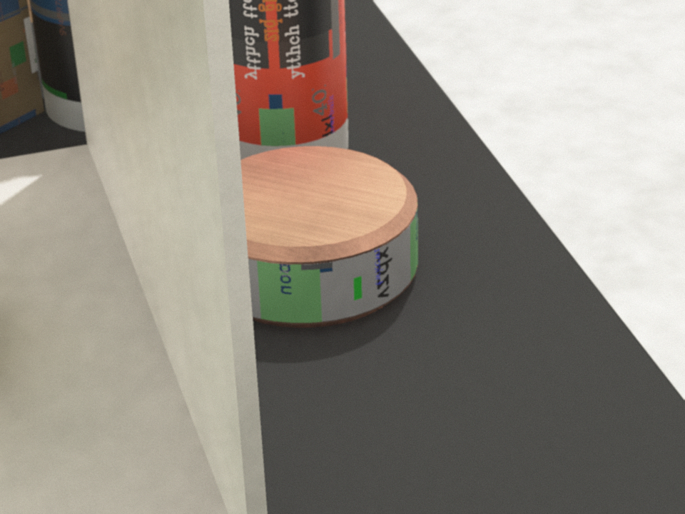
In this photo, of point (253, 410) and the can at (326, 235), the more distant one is the can at (326, 235).
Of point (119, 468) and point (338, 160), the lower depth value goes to point (119, 468).
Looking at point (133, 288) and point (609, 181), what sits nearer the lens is point (133, 288).
